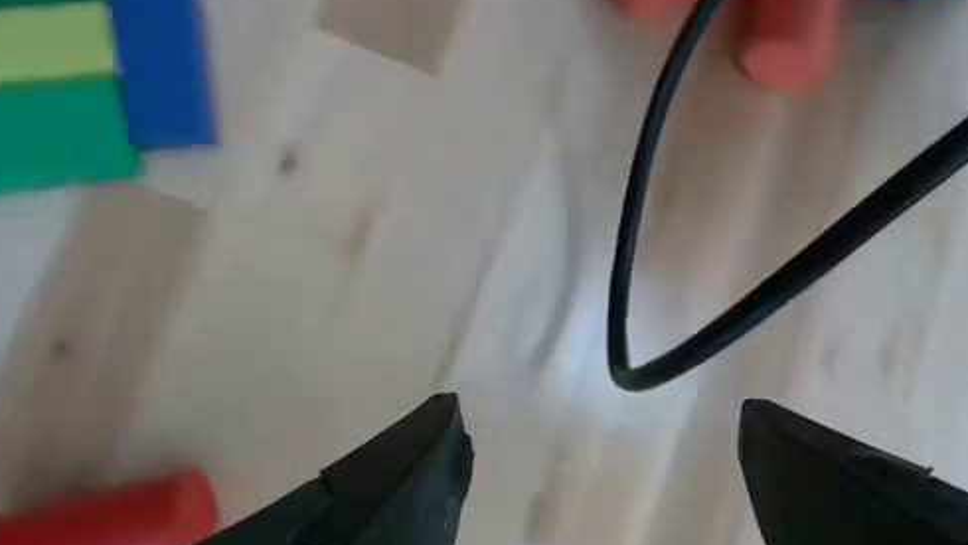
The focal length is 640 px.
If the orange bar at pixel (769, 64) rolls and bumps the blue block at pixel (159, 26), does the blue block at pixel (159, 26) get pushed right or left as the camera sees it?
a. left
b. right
a. left
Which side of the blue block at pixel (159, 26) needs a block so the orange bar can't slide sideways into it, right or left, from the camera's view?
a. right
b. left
a. right
